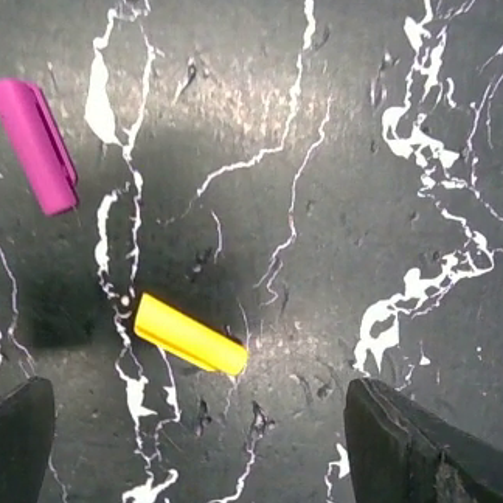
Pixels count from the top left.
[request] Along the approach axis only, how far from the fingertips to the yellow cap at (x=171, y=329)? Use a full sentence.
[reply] The approach-axis offset between the TCP and the yellow cap at (x=171, y=329) is 47 millimetres.
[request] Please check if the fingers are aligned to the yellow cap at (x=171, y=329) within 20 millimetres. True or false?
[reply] False
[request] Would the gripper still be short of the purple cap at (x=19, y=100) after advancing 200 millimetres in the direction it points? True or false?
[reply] False
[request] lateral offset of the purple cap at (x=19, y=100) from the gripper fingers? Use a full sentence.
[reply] Taken left-right from the claw, the purple cap at (x=19, y=100) is located 54 millimetres to the left.
